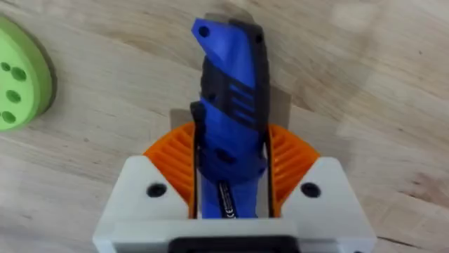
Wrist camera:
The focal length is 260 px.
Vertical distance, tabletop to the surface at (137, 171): 10.6 cm
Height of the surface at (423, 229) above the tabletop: 0.0 cm
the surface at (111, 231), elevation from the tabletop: 13.4 cm
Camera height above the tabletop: 18.7 cm
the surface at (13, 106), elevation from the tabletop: 2.0 cm
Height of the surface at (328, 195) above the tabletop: 11.9 cm
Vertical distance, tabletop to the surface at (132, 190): 11.6 cm
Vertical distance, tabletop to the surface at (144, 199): 12.1 cm
